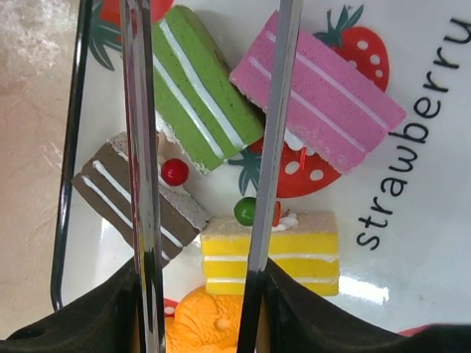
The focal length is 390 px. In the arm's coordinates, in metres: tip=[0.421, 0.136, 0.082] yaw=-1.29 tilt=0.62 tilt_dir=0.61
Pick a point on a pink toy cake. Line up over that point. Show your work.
Pink toy cake: pixel (341, 115)
Where the gripper would land: (223, 217)
Error right in the picture ≈ 0.050 m
Error up in the picture ≈ 0.051 m
Picture right, in the arm's axes = (cos(yaw), sin(yaw)) = (cos(-1.29), sin(-1.29)) = (0.277, -0.961)
Picture up, in the arm's axes = (-sin(yaw), cos(yaw)) = (0.961, 0.277)
Move = error right × picture right + error up × picture up = 0.050 × (0.277, -0.961) + 0.051 × (0.961, 0.277) = (0.063, -0.034) m
New position = tip + move = (0.421, 0.136) + (0.063, -0.034) = (0.484, 0.102) m
Length of the move = √(0.063² + (-0.034)²) = 0.072 m
Lined up to begin with (within 0.02 m)? 0.072 ≥ 0.02, so no
